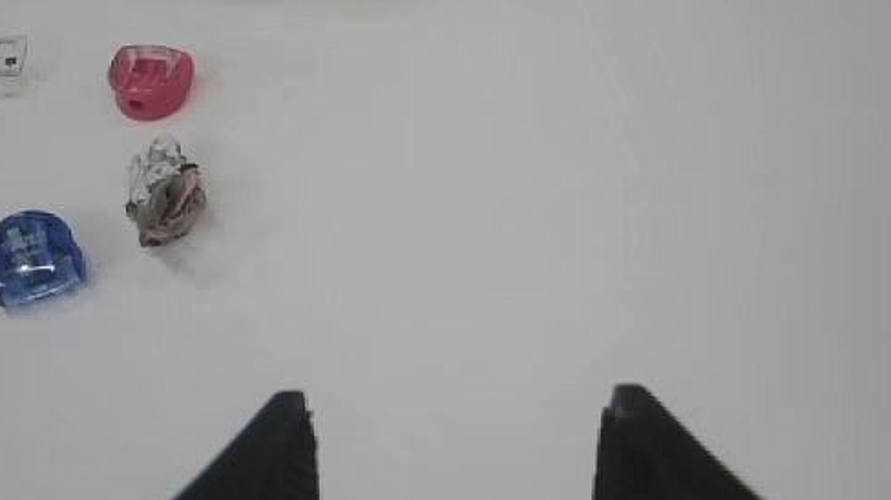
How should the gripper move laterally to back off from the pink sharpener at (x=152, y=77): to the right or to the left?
right
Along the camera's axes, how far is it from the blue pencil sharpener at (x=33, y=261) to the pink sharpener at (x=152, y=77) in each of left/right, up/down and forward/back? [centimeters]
right by 2.6cm, then up by 8.8cm, then forward by 6.6cm
